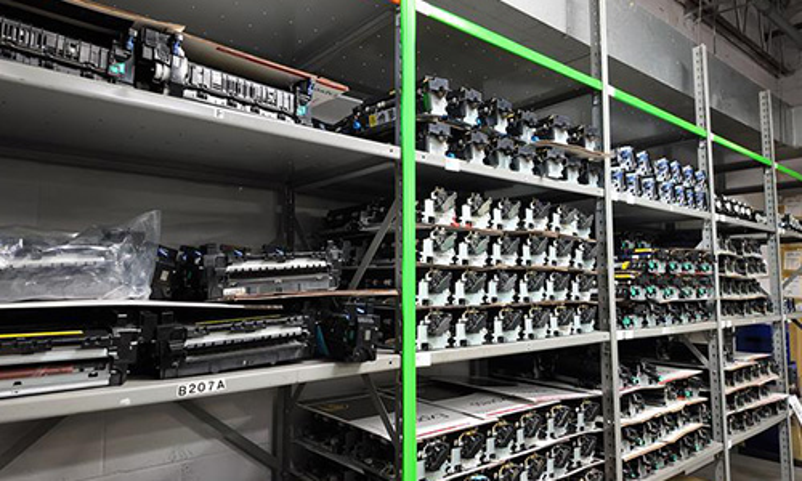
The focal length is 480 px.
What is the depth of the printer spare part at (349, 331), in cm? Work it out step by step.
Edges: (312, 331), (379, 331)
Physical span: about 14.8 cm
Apparent span = 379 - 312 = 67 px
Distance from the camera = focal length * physical span / apparent span = 480 * 14.8 / 67 = 106.0 cm
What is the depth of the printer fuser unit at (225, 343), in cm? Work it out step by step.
Edges: (141, 353), (310, 340)
Physical span: about 33.4 cm
Apparent span = sqrt((310 - 141)^2 + (353 - 340)^2) = 169 px
Distance from the camera = focal length * physical span / apparent span = 480 * 33.4 / 169 = 94.9 cm
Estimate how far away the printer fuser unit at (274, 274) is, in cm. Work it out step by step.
Edges: (213, 278), (337, 268)
Physical span: about 27.3 cm
Apparent span = sqrt((337 - 213)^2 + (278 - 268)^2) = 124 px
Distance from the camera = focal length * physical span / apparent span = 480 * 27.3 / 124 = 105.7 cm
